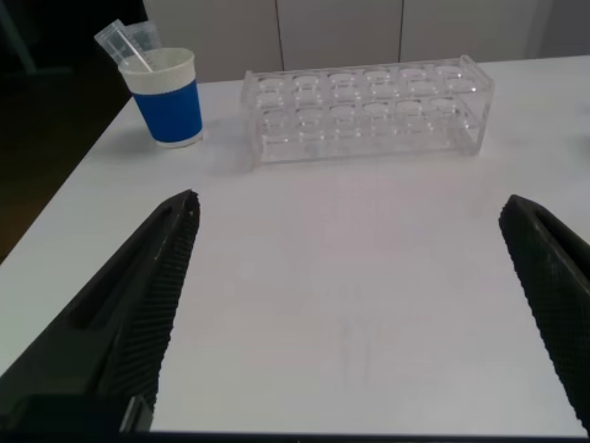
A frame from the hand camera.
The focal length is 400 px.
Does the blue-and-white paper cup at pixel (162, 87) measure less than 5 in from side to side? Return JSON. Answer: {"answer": true}
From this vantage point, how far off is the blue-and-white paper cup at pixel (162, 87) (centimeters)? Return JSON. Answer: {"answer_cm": 40.5}
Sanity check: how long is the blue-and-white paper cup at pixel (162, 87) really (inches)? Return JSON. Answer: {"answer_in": 4.2}
